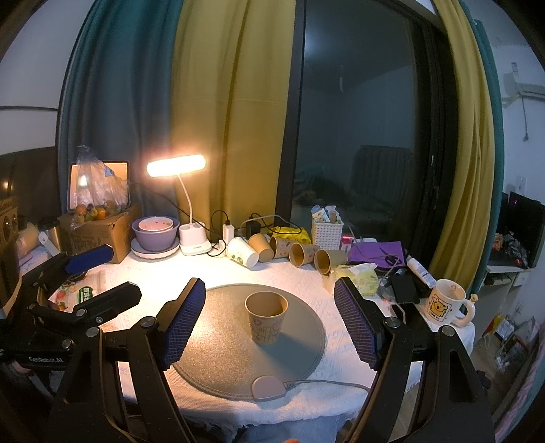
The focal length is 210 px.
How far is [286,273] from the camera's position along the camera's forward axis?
591 mm

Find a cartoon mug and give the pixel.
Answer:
(446, 302)

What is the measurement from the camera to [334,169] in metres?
0.938

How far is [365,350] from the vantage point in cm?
7.4

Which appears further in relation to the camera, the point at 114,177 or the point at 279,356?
the point at 114,177

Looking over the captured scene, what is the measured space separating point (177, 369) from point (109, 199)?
55.7 centimetres

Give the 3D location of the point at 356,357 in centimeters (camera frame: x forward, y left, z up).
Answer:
(30.9, -16.2, -25.1)

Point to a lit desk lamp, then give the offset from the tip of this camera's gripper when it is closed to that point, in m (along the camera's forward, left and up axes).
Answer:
(175, 165), offset (0.363, 0.244, 0.185)

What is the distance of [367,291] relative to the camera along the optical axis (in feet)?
1.556

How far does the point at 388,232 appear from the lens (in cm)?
113.2

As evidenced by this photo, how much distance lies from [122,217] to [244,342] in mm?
514

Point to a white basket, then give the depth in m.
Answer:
(327,232), 0.688 m

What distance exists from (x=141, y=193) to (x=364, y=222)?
1.087m

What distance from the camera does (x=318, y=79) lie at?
0.786 meters

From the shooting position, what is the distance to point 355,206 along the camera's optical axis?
3.404 feet

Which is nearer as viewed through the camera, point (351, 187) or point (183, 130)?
point (183, 130)

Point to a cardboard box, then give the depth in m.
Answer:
[99, 232], 0.462 m

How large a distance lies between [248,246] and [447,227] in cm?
104.5

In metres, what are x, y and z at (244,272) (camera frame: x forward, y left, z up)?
(0.586, 0.072, -0.139)

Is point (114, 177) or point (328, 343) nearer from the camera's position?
point (328, 343)

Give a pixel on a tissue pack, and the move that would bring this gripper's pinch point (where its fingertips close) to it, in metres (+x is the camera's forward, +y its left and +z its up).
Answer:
[358, 276], offset (0.351, -0.219, -0.096)

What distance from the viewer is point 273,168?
27.68 inches
